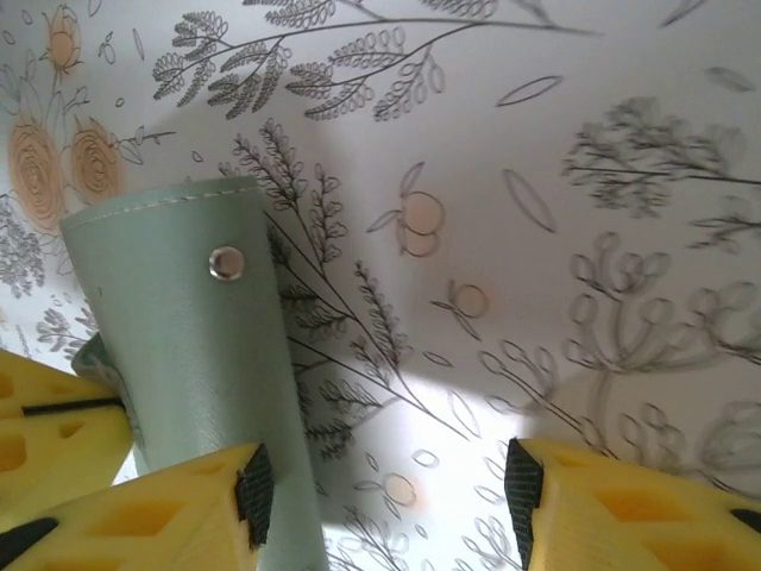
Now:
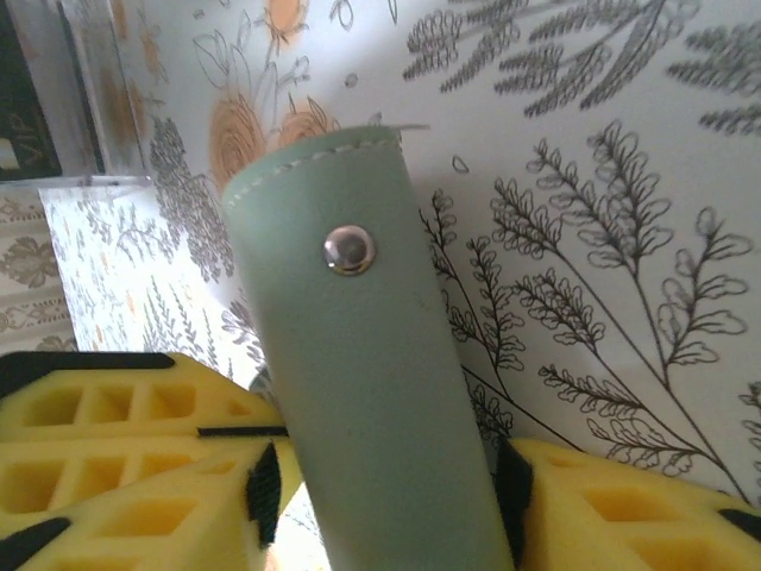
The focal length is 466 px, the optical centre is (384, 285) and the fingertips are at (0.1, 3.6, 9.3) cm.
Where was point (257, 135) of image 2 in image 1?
[52, 152]
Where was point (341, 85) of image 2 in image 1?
[113, 106]
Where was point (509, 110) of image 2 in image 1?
[218, 116]
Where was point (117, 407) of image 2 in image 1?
out of view
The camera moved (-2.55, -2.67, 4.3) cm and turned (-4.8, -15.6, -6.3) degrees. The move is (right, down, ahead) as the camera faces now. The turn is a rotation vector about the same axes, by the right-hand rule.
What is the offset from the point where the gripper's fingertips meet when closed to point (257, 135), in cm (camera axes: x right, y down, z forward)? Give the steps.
In image 1: (52, 152)
Lens distortion: small, but the point shifts too little to triangulate reliably
Estimated depth ≈ 14.1 cm
Right of the camera = (x - centre x) * depth / focal length = (257 - 384) * 14.1 / 466 = -3.8 cm
Down from the camera = (y - centre y) * depth / focal length = (135 - 285) * 14.1 / 466 = -4.5 cm
From the fingertips = (right, down, depth) - fingertips = (-3.8, -4.5, 14.1) - (0.1, 3.6, 9.3) = (-3.9, -8.1, 4.8) cm
Would closing now pinch that exact spot? no
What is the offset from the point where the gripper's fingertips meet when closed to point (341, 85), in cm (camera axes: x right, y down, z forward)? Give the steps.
In image 1: (113, 106)
Lens distortion: too large to triangulate
Estimated depth ≈ 10.8 cm
Right of the camera = (x - centre x) * depth / focal length = (341 - 384) * 10.8 / 466 = -1.0 cm
Down from the camera = (y - centre y) * depth / focal length = (85 - 285) * 10.8 / 466 = -4.6 cm
From the fingertips = (right, down, depth) - fingertips = (-1.0, -4.6, 10.8) - (0.1, 3.6, 9.3) = (-1.1, -8.2, 1.5) cm
Would closing now pinch that exact spot? no
